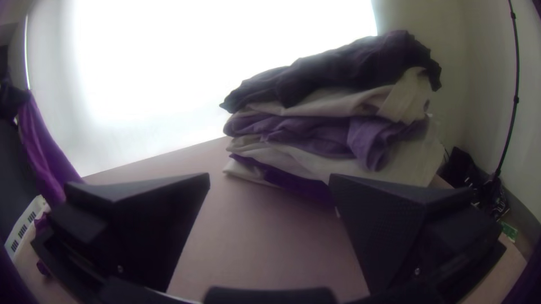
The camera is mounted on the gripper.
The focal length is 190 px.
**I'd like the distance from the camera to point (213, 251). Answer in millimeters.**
203 millimeters or so.

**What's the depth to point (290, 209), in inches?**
Point (290, 209) sits about 9.9 inches away.

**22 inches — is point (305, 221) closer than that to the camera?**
yes

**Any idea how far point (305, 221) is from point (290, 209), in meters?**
Somewhere around 0.033 meters.

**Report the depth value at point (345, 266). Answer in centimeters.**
Approximately 15.1 centimeters.

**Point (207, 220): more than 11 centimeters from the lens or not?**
yes

